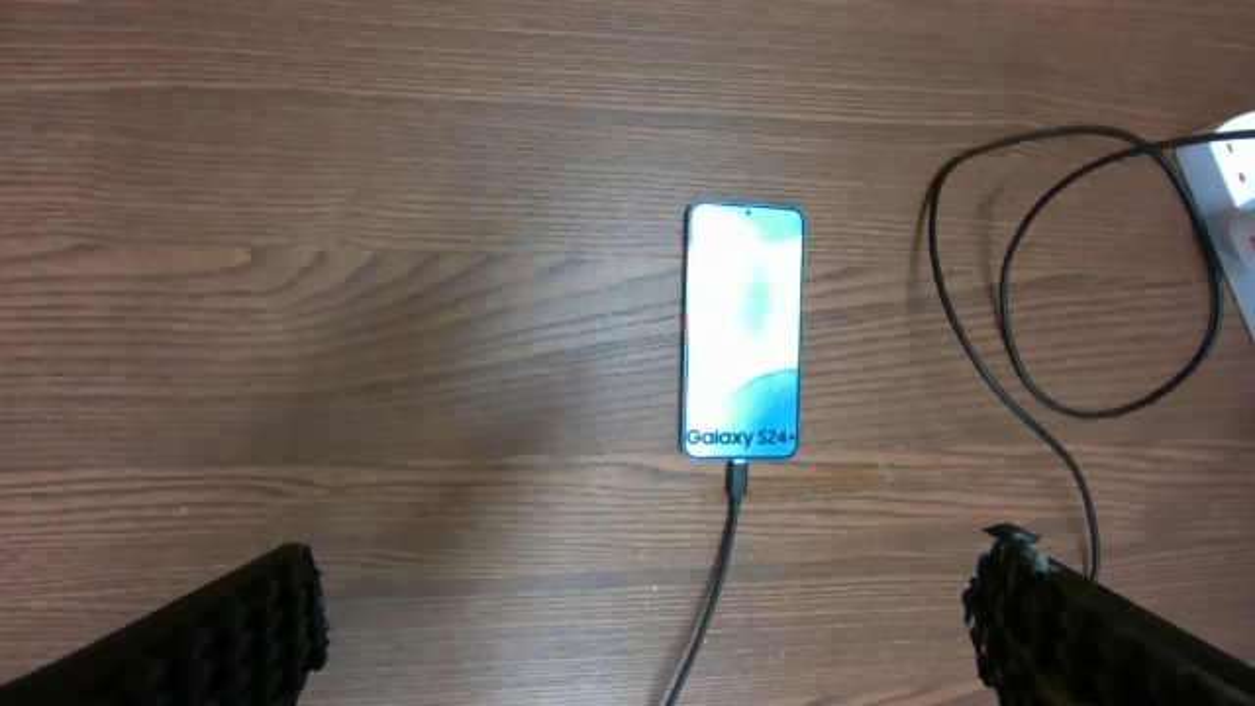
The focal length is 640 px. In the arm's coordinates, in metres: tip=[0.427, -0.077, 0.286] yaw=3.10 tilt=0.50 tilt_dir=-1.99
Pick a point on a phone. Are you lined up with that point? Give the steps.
Phone: at (748, 238)
Where the gripper would land: (532, 411)
Offset right in the image ≈ 0.131 m
Offset up in the image ≈ 0.108 m
Image right, in the arm's axes = (cos(yaw), sin(yaw)) = (cos(3.10), sin(3.10)) = (-0.999, 0.042)
Image up, in the arm's axes = (-sin(yaw), cos(yaw)) = (-0.042, -0.999)
Move = offset right * image right + offset up * image up = 0.131 * (-0.999, 0.042) + 0.108 * (-0.042, -0.999) = (-0.135, -0.102) m
Target = tip + move = (0.427, -0.077) + (-0.135, -0.102) = (0.292, -0.179) m
Length of the move = sqrt((-0.135)^2 + (-0.102)^2) = 0.169 m
Lined up (within 0.02 m)? 0.169 >= 0.02, so no
